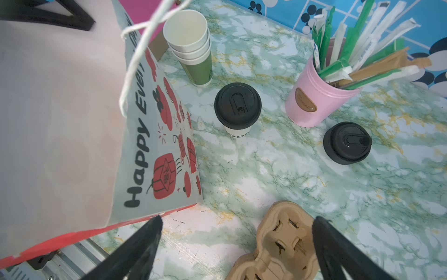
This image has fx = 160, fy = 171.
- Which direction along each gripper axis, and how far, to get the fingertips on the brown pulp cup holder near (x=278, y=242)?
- In the end effector's own frame, reaching the brown pulp cup holder near (x=278, y=242) takes a move of 8.3 cm to the right, 20.3 cm down and 11.5 cm forward.
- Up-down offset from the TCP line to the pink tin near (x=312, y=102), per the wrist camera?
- On the wrist cam picture, the pink tin near (x=312, y=102) is away from where the fingers aim, vertically, by 1.0 cm up.
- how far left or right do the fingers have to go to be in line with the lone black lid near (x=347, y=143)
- The TCP must translate sideways to align with the lone black lid near (x=347, y=143), by 25.4 cm to the right.
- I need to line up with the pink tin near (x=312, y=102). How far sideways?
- Laterally, the pink tin near (x=312, y=102) lies away from the gripper tips by 15.0 cm to the right.
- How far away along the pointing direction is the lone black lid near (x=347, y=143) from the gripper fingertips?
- In the pointing direction, the distance still to close between the jaws and the lone black lid near (x=347, y=143) is 24.5 cm.
